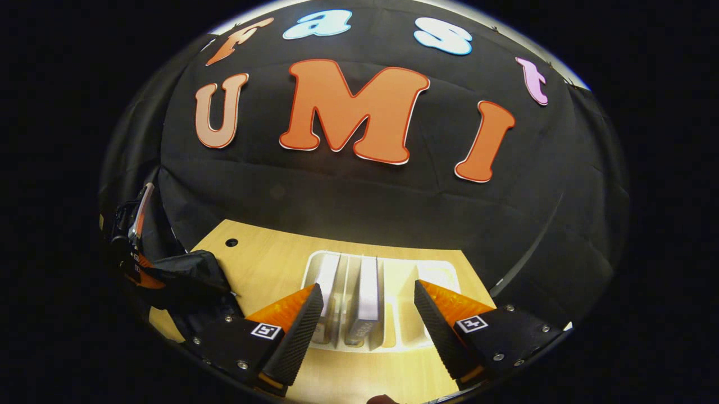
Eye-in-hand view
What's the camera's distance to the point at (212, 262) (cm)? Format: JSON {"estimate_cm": 38.2}
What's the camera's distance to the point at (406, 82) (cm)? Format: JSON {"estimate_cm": 32.0}
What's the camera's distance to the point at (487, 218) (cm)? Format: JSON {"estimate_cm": 57.0}
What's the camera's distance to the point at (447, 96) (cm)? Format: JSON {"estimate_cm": 33.2}
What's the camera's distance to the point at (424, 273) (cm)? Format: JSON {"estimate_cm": 37.3}
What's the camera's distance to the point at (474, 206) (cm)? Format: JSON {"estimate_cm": 54.2}
